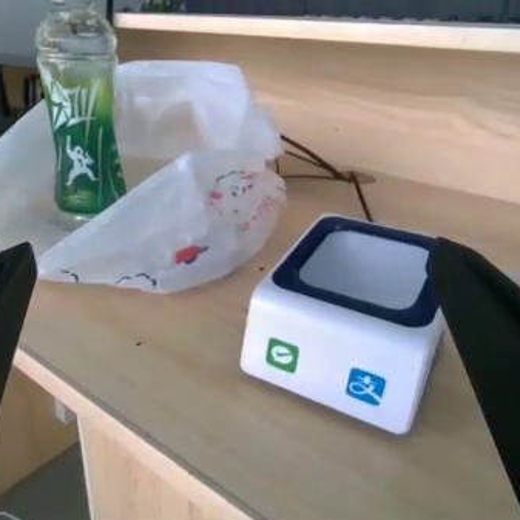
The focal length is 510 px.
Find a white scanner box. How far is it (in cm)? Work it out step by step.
Pixel: (346, 321)
Endpoints: (259, 284), (438, 343)
Apparent size = √((438 − 259)² + (343 − 284)²) = 188 px
Physical size ≈ 9.3 cm
Depth = focal length × physical size / apparent size = 510 × 9.3 / 188 = 25.2 cm
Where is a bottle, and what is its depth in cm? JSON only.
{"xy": [74, 36], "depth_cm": 40.3}
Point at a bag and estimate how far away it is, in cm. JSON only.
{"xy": [185, 229], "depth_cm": 36.7}
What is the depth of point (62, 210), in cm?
48.3
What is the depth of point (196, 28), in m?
0.59
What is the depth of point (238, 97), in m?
0.49
